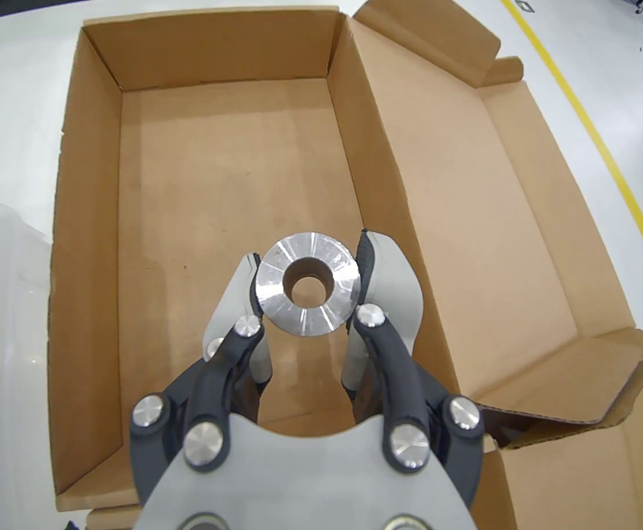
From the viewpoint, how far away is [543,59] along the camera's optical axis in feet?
4.364

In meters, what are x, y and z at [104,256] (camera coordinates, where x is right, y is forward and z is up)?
(-0.156, 0.193, 0.006)

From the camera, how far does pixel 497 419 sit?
0.494 feet

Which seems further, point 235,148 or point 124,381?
point 235,148

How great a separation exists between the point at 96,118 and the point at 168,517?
0.269 metres

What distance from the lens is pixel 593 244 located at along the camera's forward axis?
27.4 cm

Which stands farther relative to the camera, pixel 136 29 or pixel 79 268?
pixel 136 29

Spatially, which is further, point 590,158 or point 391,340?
point 590,158

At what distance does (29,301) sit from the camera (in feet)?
0.652

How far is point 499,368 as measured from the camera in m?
0.173

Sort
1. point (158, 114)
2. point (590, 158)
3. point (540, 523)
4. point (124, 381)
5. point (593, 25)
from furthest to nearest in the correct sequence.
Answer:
point (593, 25) > point (590, 158) > point (158, 114) > point (124, 381) > point (540, 523)

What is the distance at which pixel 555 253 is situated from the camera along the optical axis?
278 millimetres

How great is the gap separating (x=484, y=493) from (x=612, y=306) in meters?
0.241

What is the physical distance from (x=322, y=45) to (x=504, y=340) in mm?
294

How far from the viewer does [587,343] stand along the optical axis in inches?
9.43

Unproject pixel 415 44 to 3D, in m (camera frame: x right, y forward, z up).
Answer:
(0.092, 0.256, 0.218)

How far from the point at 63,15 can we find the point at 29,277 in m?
0.314

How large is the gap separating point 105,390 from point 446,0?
41.2cm

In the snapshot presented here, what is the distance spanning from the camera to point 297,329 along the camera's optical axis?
0.340 ft

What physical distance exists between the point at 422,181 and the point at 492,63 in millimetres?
239

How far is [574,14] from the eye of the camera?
1.578m

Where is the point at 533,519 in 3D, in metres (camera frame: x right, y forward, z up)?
(0.121, 0.145, -0.146)

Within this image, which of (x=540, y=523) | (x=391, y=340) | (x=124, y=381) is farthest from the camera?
(x=124, y=381)
